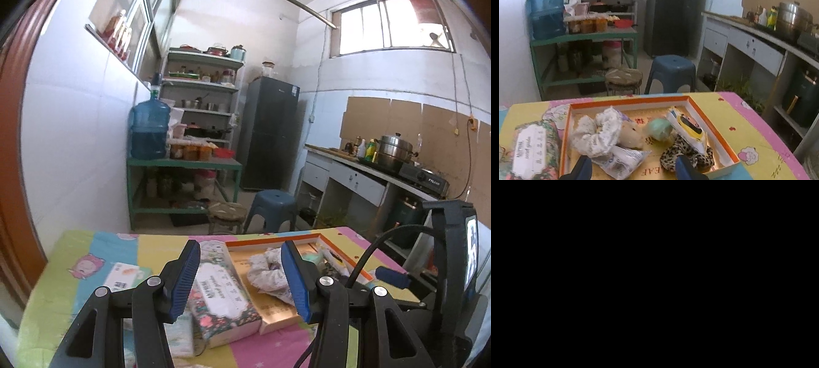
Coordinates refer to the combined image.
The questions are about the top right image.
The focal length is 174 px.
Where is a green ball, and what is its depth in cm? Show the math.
Pixel: (659, 129)
Edges: (648, 123), (671, 133)
Apparent span = √((671 − 648)² + (133 − 123)²) = 25 px
Physical span ≈ 4.9 cm
Depth = focal length × physical span / apparent span = 174 × 4.9 / 25 = 34.1 cm
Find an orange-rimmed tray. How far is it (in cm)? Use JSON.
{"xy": [654, 157], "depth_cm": 30.7}
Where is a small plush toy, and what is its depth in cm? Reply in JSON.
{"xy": [633, 135], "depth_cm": 30.0}
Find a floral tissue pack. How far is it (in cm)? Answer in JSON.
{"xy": [535, 155], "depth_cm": 22.6}
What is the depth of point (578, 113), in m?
0.40
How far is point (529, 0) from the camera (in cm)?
88.1
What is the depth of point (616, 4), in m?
2.01
